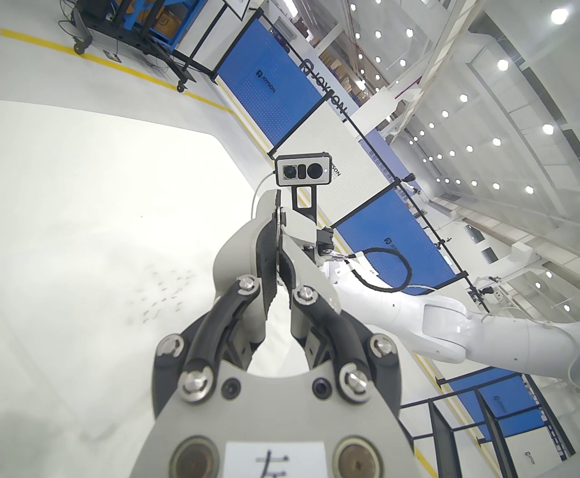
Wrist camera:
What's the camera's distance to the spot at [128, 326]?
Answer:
25 cm
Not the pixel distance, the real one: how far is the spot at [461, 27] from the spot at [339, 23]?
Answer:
303 cm
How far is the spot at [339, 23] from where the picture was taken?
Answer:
476 cm
